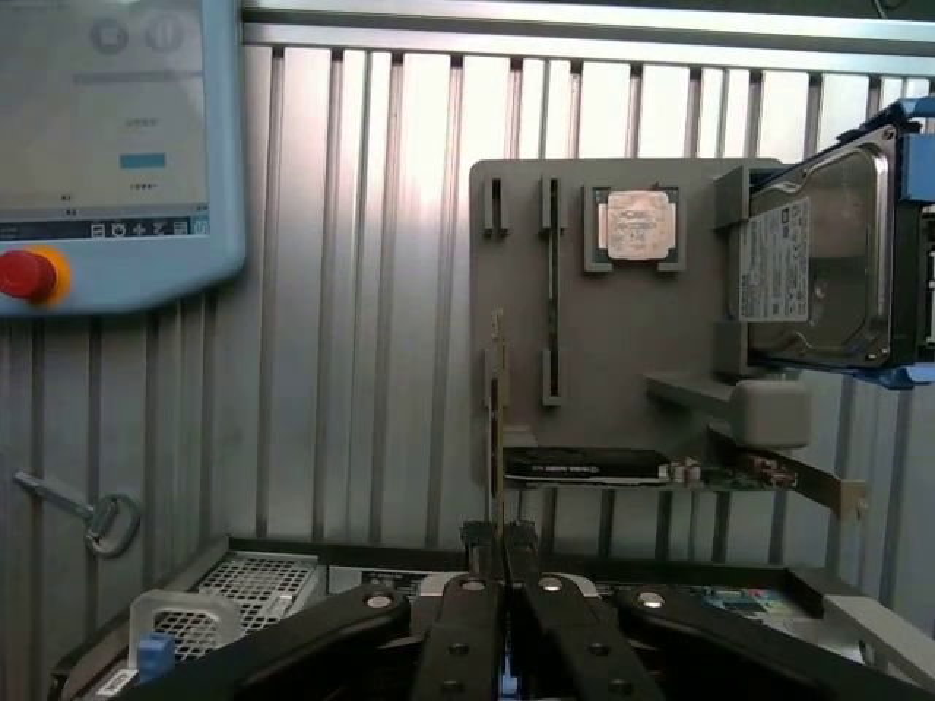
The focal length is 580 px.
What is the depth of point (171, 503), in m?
0.394
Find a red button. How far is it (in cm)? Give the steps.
Pixel: (27, 273)
Endpoints: (28, 251), (28, 300)
Apparent span = 300 - 251 = 49 px
Physical span: about 2.8 cm
Depth = focal length * physical span / apparent span = 580 * 2.8 / 49 = 33.1 cm
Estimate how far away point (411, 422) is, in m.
0.390
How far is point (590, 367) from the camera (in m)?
0.380
